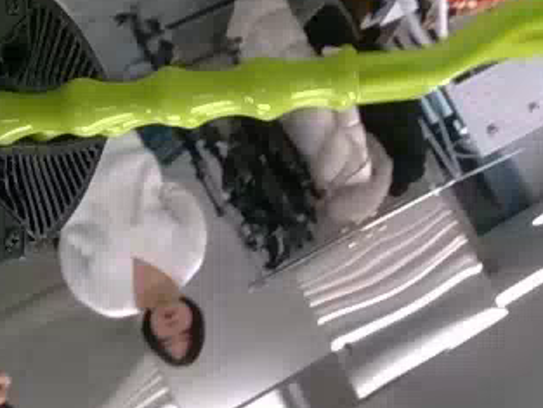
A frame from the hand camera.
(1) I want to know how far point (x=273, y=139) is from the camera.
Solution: Roughly 3.54 m
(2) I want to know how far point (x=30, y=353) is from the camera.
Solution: Roughly 5.01 m
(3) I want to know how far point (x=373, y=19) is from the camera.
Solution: Roughly 3.84 m
